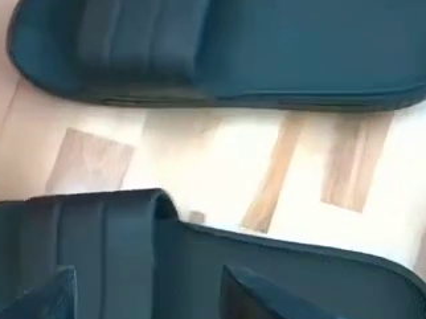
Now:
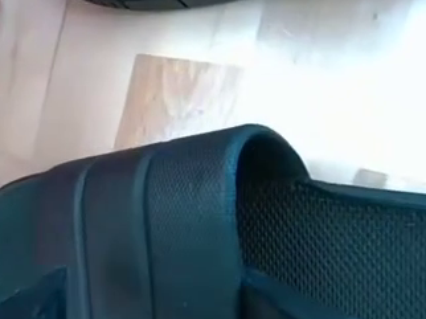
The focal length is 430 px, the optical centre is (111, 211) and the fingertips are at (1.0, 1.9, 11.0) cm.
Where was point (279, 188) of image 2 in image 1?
[163, 224]
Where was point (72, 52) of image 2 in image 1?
[20, 116]
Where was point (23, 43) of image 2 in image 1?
out of view
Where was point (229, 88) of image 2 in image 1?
[125, 157]
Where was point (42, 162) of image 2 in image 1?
out of view
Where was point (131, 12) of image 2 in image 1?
[64, 99]
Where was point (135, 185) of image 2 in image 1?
[96, 219]
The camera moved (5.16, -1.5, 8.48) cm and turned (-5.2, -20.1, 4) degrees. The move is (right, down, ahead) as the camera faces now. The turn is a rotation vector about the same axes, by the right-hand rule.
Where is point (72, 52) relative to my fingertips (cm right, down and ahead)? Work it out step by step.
Match in image 1: (20, 116)
Lens distortion: small
Without the rotation = (20, 116) rotated by (5.2, 20.1, -4) degrees = (164, 77)
Shift in x = 164 - 72 = 92 px
Pixels from centre = 164 - 111 = 53 px
Depth = (focal length × move right - pixels from centre × move ahead) / shift = (430 × 5.16 - 53 × 8.48) / 92 = (2218.8 - 449.44) / 92 = 1769.36 / 92 = 19.2 cm
Right of the camera = (x - centre x) × depth / focal length = (72 - 111) × 19.2 / 430 = -1.7 cm
Down from the camera = (y - centre y) × depth / focal length = (52 - 211) × 19.2 / 430 = -7.1 cm
From the fingertips = (right, down, depth) - fingertips = (-1.7, -7.1, 19.2) - (1.0, 1.9, 11.0) = (-2.7, -9.0, 8.2) cm
Between the fingers? no
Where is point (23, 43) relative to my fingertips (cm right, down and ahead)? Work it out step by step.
Match in image 1: out of view, so can't triangulate
Depth by eye ≈ 20.7 cm
Right of the camera = (x - centre x) × depth / focal length = (23 - 111) × 20.7 / 430 = -4.2 cm
Down from the camera = (y - centre y) × depth / focal length = (43 - 211) × 20.7 / 430 = -8.1 cm
From the fingertips = (right, down, depth) - fingertips = (-4.2, -8.1, 20.7) - (1.0, 1.9, 11.0) = (-5.2, -10.0, 9.7) cm
Between the fingers? no
